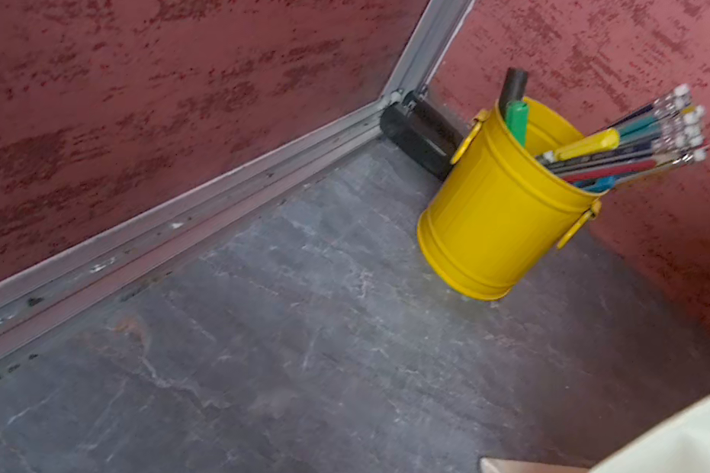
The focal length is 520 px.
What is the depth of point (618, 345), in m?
0.442
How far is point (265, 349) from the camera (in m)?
0.279
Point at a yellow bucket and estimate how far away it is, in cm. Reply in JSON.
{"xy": [502, 209], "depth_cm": 34.3}
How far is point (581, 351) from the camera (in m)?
0.413
